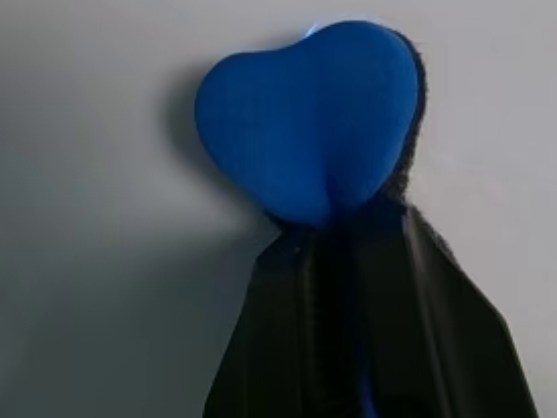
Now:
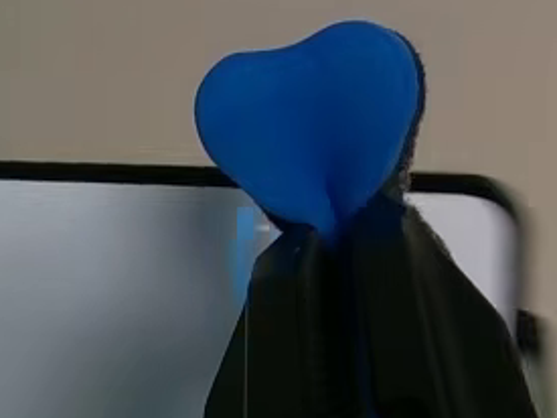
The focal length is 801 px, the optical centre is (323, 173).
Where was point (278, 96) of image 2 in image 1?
moved
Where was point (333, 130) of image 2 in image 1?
moved
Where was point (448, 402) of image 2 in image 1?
on the gripper
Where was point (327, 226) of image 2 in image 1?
moved
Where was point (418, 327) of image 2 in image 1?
on the gripper
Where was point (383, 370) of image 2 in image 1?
on the gripper
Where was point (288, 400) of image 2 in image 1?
on the gripper
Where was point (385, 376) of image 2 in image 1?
on the gripper
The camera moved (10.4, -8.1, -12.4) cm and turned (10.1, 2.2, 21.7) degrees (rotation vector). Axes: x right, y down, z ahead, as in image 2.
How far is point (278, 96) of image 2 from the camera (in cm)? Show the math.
Same point in image 1: it moved, so can't triangulate
Depth by eye ≈ 13.2 cm
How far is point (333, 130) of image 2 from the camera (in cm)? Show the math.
Same point in image 1: it moved, so can't triangulate
Depth by eye ≈ 12.8 cm
